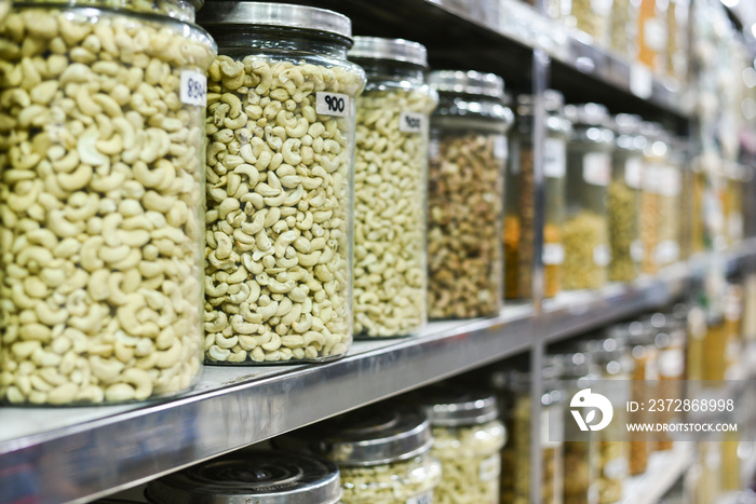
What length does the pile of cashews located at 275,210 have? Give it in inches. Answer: 10.1 inches
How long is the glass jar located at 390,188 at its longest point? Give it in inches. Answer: 11.7 inches
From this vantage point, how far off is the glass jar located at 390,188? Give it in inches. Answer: 49.5 inches
